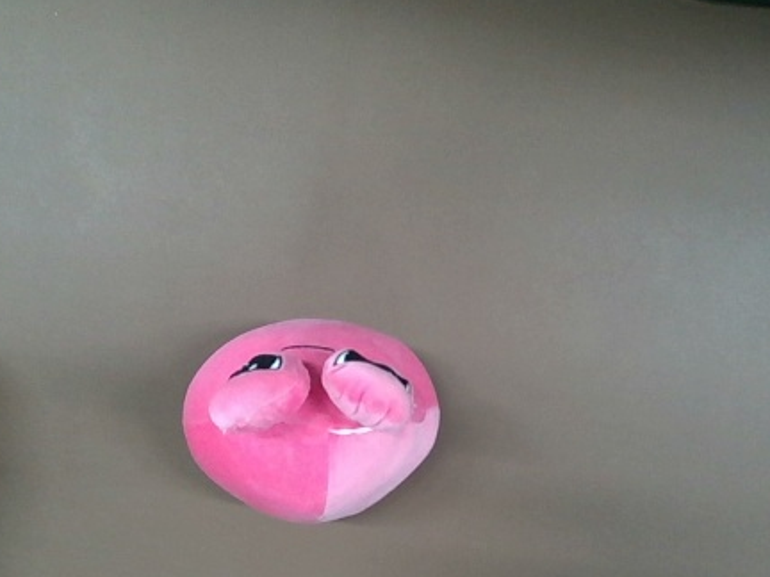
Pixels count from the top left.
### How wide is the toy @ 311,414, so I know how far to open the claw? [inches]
Approx. 6.1 inches

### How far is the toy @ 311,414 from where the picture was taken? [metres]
Approx. 0.416 metres

